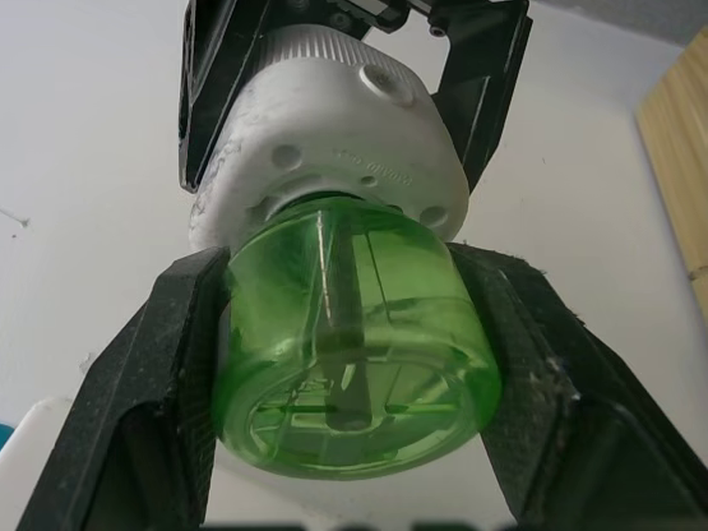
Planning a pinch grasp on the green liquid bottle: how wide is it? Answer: About 37 millimeters
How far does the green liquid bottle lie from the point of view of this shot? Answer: About 64 millimeters
